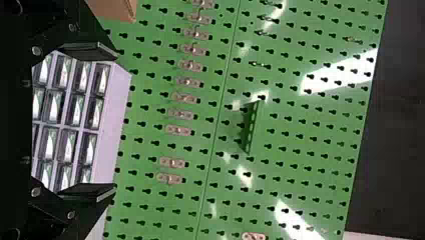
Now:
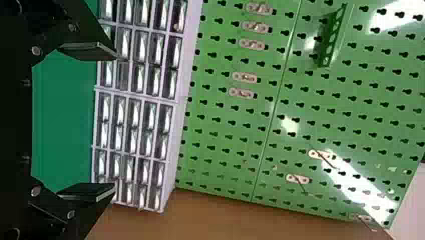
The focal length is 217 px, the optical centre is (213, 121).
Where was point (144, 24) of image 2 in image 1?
[54, 121]
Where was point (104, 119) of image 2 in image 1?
out of view
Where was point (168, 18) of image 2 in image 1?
[82, 115]
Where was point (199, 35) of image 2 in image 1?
[126, 120]
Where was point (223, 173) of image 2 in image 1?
out of view
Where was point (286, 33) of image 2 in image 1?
[211, 120]
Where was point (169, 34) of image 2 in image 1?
[83, 131]
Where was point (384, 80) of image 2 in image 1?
[301, 161]
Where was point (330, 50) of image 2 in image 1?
[250, 138]
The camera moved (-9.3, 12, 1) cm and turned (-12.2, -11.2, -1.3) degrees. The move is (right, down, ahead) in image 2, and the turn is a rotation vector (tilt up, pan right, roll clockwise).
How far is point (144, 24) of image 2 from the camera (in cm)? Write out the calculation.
Same point in image 1: (54, 121)
Lens distortion: small
Corrected for the turn = (54, 121) rotated by (12.2, 11.2, 1.3) degrees = (110, 74)
Disparity in y = 74 − 24 = 50 px
Pixels from centre = 74 − 121 = -47 px
Depth = (focal length × move down − pixels from centre × move ahead) ÷ disparity = (217 × 12 − (-47) × 1) ÷ 50 = (2604 − (-47)) ÷ 50 = 2651 ÷ 50 = 53.0 cm
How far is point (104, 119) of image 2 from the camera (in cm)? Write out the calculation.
Same point in image 1: out of view, so can't triangulate
Depth ≈ 60.2 cm
